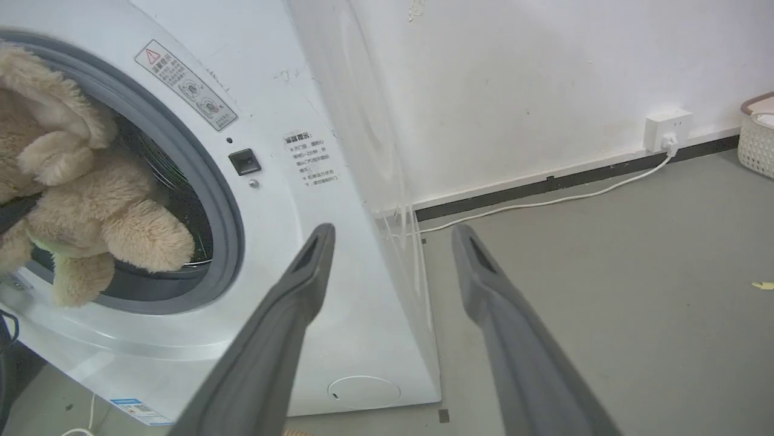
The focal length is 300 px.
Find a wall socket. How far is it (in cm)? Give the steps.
Position in the image: (665, 129)
Edges: (644, 131), (689, 131)
Span in pixels = 689 − 644 = 45 px
Actual span ≈ 10.6 cm
Depth = focal length × actual span / span in pixels = 300 × 10.6 / 45 = 70.7 cm
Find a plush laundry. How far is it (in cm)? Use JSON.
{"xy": [79, 200], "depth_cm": 27.1}
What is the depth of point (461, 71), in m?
0.708
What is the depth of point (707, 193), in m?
0.685
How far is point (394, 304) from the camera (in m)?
0.343
